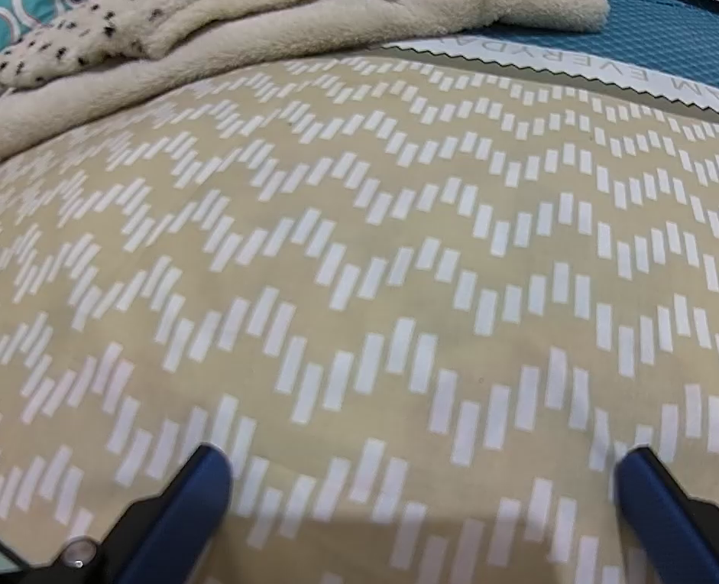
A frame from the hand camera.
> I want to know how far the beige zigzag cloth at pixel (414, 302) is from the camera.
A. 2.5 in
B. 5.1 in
B
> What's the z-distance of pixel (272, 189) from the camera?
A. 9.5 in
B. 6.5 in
B
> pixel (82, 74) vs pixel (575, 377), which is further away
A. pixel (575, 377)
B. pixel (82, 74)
B
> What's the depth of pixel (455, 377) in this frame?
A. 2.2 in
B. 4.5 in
B
